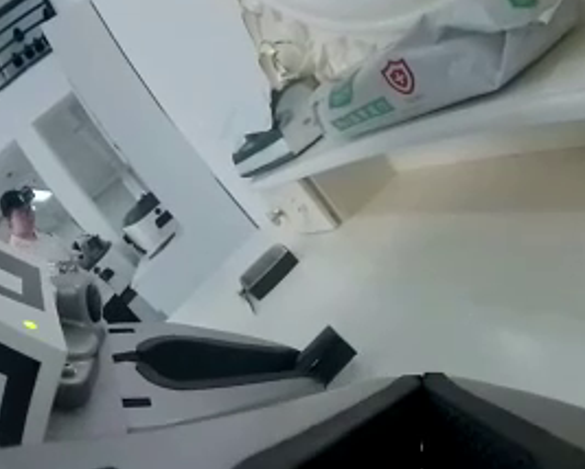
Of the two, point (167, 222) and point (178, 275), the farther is point (167, 222).
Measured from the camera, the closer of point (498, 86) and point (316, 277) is point (498, 86).
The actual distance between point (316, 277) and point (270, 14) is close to 32cm.
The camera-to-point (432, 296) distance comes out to 20cm.
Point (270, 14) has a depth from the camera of 38cm.
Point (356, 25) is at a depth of 28cm.
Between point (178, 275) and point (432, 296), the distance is 177cm.
